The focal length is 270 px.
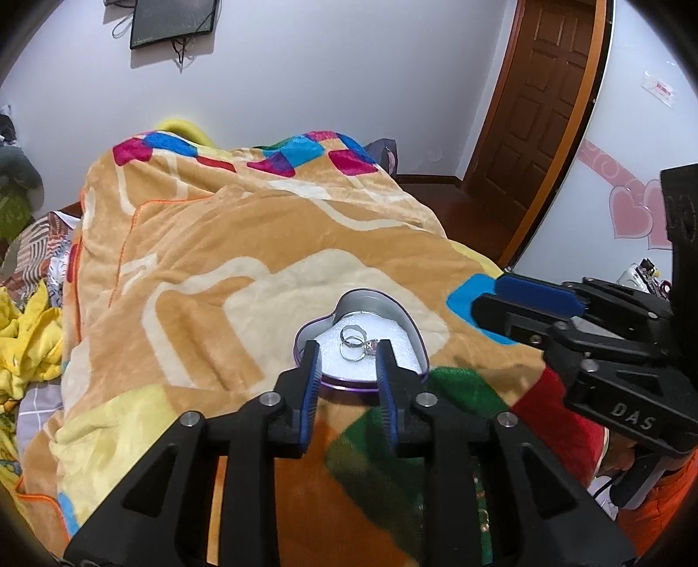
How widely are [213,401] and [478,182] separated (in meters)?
2.253

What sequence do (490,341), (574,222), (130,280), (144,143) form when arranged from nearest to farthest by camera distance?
1. (490,341)
2. (130,280)
3. (144,143)
4. (574,222)

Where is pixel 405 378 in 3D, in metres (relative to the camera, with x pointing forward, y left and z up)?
(0.089, -0.020, -0.034)

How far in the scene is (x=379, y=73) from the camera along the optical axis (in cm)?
119.7

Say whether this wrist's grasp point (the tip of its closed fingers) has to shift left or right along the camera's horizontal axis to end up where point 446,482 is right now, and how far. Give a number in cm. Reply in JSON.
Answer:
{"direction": "right", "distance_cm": 2.2}

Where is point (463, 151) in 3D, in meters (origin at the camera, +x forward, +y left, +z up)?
(1.921, -0.958, 1.095)

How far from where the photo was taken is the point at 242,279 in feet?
0.839

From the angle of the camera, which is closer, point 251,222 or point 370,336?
point 370,336

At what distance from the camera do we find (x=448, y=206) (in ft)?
5.929

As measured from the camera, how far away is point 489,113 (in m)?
1.557

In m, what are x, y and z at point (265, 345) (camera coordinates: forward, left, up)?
(0.213, 0.071, -0.053)

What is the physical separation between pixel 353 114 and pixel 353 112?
14mm

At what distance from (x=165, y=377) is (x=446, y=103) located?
6.793 ft

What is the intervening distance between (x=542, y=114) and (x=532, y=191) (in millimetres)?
569

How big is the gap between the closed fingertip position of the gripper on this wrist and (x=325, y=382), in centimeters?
5.8

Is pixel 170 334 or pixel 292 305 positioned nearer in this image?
pixel 170 334

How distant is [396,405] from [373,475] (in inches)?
4.61

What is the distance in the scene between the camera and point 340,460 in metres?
0.152

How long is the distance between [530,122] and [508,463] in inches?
81.18

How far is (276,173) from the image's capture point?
634 mm

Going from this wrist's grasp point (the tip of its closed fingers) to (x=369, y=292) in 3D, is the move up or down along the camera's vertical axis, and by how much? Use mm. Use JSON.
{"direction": "up", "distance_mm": 25}

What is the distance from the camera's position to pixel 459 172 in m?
2.046

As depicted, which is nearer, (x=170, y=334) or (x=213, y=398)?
(x=213, y=398)

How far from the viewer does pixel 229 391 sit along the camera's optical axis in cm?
17.7

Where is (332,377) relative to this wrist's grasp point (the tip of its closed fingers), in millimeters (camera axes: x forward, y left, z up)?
(43, 12, -30)

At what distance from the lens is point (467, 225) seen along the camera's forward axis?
1680mm

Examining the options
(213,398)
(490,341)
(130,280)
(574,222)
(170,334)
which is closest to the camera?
(213,398)
